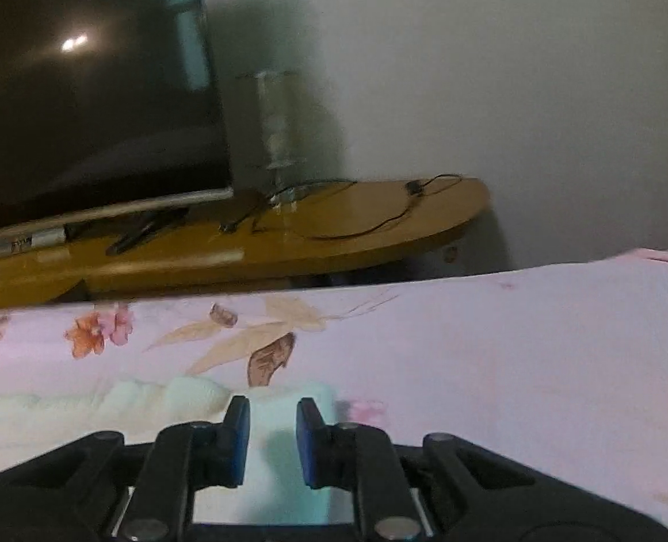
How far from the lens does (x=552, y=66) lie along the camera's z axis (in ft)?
2.78

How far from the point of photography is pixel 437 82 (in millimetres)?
881

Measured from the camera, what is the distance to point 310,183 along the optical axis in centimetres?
95.3

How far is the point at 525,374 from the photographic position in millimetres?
226

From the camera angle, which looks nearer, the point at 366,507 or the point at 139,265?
the point at 366,507

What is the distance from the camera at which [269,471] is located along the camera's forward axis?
0.17 m

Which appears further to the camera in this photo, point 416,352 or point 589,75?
point 589,75

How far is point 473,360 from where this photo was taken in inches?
9.52

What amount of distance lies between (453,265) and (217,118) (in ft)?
1.98

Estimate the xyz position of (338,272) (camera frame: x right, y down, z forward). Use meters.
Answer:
(0.007, 0.002, 0.630)

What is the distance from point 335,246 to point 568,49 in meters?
0.79

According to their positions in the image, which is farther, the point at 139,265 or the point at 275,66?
the point at 275,66

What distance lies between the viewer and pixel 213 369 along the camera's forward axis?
245 mm

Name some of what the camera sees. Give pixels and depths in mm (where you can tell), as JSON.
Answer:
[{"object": "long wooden stand", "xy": [284, 243], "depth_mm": 663}, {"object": "clear glass holder", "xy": [278, 127]}, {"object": "dark television", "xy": [42, 99], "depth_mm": 642}, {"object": "cable", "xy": [415, 188]}]

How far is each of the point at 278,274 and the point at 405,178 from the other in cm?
48.2

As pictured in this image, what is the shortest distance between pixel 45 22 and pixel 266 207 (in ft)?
1.93

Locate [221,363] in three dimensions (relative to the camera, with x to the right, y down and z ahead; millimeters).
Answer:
(-67, 56, 251)

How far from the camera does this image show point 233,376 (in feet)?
0.78
